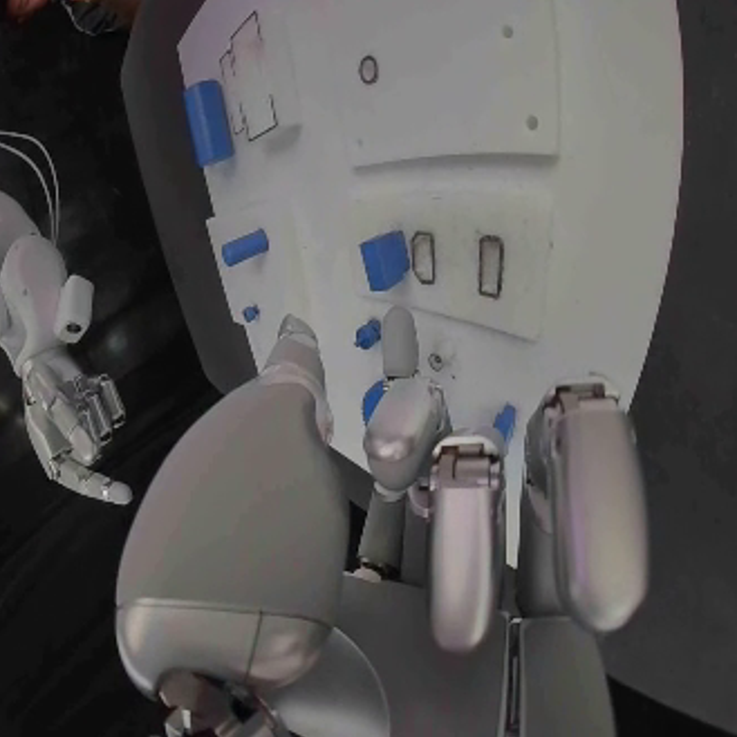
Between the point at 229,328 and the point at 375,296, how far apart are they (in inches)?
10.75

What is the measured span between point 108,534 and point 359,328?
1.154 m

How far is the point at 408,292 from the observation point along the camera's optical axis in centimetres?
17.4

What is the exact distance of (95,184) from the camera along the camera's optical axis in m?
0.622

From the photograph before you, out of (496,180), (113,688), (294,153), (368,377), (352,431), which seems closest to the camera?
(496,180)

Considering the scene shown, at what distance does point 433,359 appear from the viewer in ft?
0.554

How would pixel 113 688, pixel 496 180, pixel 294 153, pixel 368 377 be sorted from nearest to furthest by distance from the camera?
pixel 496 180 → pixel 294 153 → pixel 368 377 → pixel 113 688

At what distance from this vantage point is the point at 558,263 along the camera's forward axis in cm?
12.0

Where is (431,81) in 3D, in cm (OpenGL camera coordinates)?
(2.9, 10.3, -11.6)

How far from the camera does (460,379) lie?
0.599 feet

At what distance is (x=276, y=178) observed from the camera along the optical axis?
0.707ft

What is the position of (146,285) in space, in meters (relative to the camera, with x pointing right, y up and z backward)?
(-0.749, 0.244, -0.870)

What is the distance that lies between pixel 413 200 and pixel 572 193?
0.075 meters

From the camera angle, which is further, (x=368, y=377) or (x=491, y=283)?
(x=368, y=377)

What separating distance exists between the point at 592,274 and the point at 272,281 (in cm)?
23.0

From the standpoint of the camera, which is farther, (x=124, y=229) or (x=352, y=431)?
(x=124, y=229)

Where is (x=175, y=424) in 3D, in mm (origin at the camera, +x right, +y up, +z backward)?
(-759, -166, -1054)

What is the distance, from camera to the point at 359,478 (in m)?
0.328

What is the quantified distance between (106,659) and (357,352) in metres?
1.247

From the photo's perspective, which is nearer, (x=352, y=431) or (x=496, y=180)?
(x=496, y=180)

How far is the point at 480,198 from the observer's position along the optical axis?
12.6 cm

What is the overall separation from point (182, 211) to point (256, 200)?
0.678 ft

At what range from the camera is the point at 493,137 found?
0.110 meters
